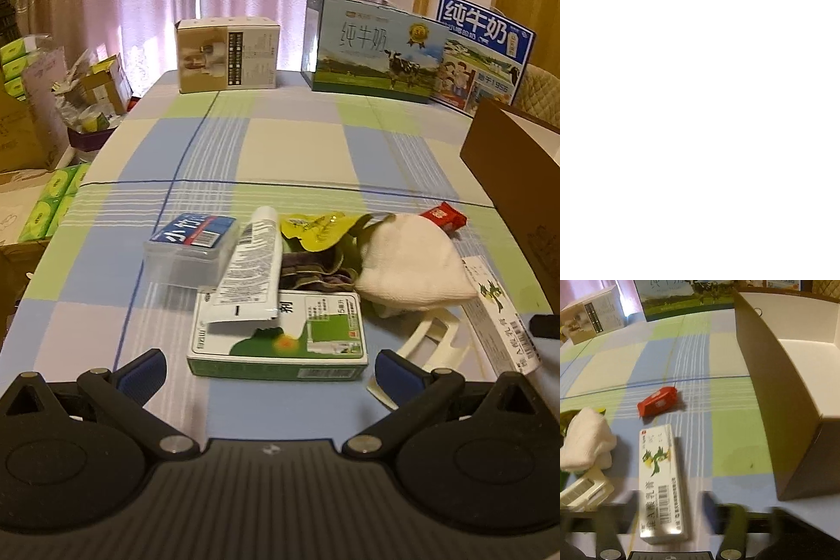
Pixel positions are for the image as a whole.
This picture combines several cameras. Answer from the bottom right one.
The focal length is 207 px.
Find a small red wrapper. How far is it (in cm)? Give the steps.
Location: (657, 402)
Edge pixels: (637, 410), (677, 394)
Apparent size = √((677 − 637)² + (410 − 394)²) = 43 px
Real size ≈ 5.9 cm
Depth = focal length × real size ÷ apparent size = 207 × 5.9 ÷ 43 = 28.4 cm
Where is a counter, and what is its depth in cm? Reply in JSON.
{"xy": [726, 432], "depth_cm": 24.1}
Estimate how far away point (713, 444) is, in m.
0.23
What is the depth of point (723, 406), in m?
0.27
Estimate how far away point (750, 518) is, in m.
0.08
